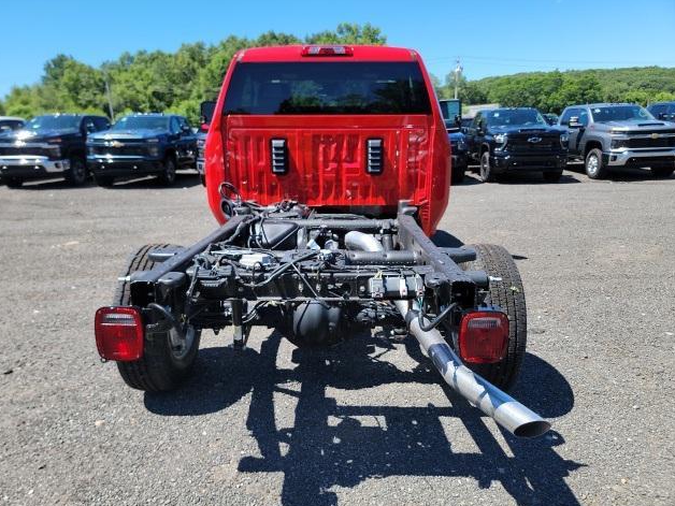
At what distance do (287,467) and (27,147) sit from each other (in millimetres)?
13625

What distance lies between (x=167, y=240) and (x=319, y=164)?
4.02 meters

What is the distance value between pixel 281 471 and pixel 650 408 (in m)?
2.19

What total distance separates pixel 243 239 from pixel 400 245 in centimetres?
114

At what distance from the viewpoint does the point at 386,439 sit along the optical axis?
294cm

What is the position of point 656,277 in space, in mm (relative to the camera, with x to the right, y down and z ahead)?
(3374, 262, 5749)

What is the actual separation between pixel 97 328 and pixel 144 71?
2478 inches

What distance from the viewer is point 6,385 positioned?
359 centimetres

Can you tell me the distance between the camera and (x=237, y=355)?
159 inches

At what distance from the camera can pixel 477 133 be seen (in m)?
14.7

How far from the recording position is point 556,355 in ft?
13.0

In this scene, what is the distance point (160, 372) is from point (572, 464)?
2306 mm

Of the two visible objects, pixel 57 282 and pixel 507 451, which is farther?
pixel 57 282

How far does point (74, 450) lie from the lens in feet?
9.43

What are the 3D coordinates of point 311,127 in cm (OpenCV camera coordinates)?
(-22, -105, 454)

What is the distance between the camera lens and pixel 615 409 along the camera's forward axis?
10.5 ft

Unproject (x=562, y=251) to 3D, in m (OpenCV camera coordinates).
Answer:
(2.86, -0.01, 6.90)

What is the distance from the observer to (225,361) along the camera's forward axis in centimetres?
393

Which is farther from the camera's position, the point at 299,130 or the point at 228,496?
the point at 299,130

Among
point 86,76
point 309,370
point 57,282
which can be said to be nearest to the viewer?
point 309,370

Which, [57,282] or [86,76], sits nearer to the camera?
[57,282]

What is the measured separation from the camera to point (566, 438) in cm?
292

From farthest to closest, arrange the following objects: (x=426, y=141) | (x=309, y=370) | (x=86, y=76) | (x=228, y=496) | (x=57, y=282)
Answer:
(x=86, y=76)
(x=57, y=282)
(x=426, y=141)
(x=309, y=370)
(x=228, y=496)
